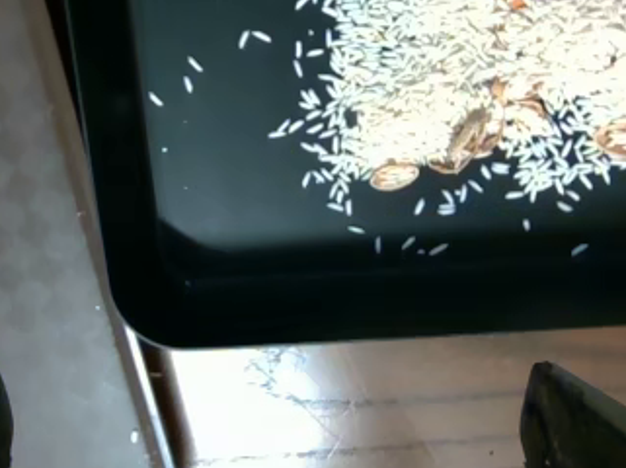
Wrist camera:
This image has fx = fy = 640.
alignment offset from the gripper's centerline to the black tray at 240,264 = left 0.006 m and down 0.061 m
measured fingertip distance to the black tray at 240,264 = 0.159 m
